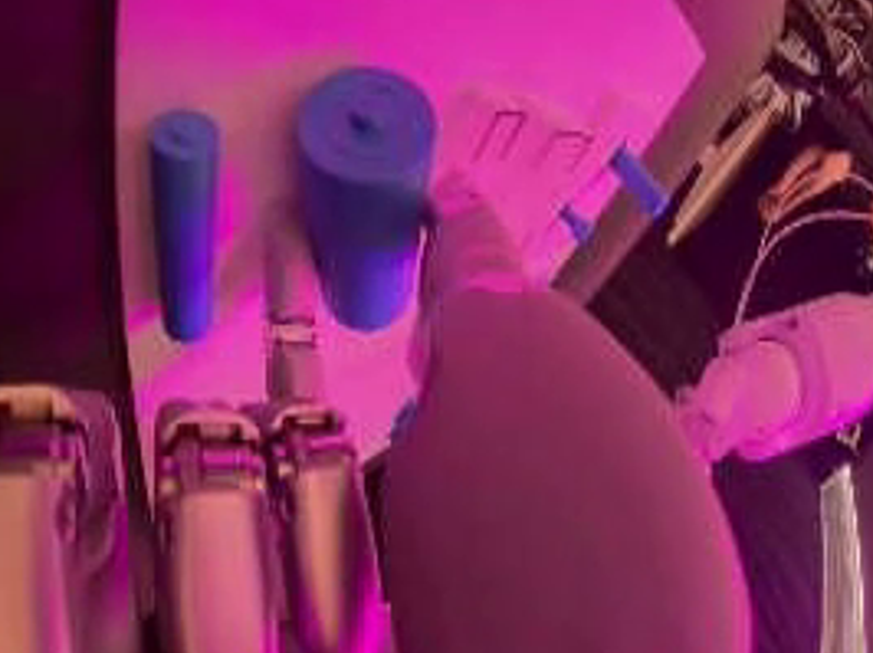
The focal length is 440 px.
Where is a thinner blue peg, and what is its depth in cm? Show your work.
Pixel: (182, 218)
Edges: (183, 113), (183, 342)
Size in the image = 342 - 113 = 229 px
True size ≈ 4.7 cm
Distance from the camera = focal length × true size / size in the image = 440 × 4.7 / 229 = 9.0 cm
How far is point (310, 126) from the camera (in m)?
0.099
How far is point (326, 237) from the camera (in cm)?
11.3
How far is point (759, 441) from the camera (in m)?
0.331
